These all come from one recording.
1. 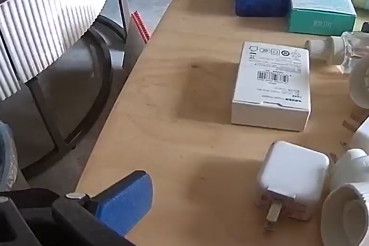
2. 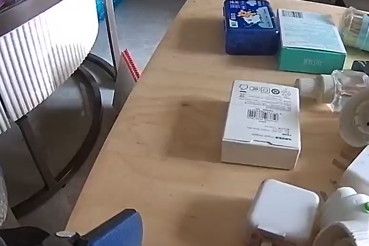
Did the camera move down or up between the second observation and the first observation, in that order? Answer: down
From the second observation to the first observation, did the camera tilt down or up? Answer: down
